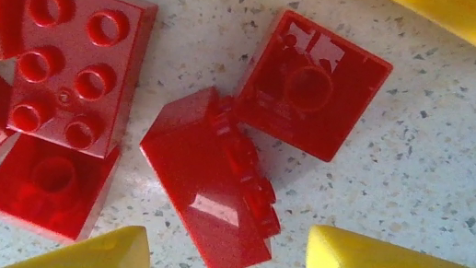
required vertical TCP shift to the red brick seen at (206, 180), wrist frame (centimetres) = up: 1.2
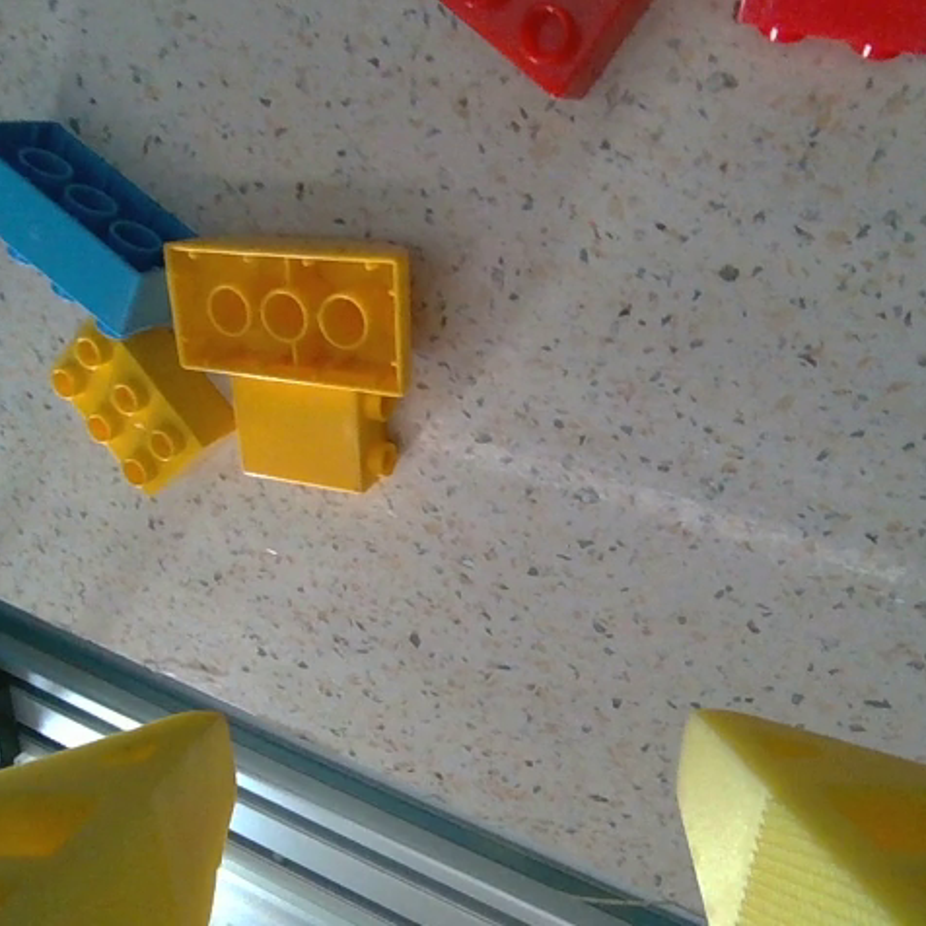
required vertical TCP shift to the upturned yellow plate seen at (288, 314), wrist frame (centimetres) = up: 2.5
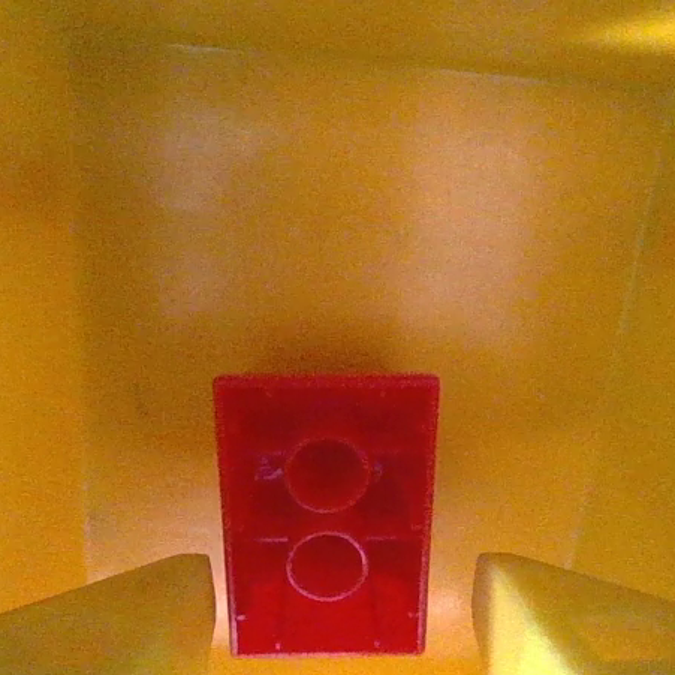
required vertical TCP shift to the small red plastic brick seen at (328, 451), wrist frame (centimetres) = up: 1.9
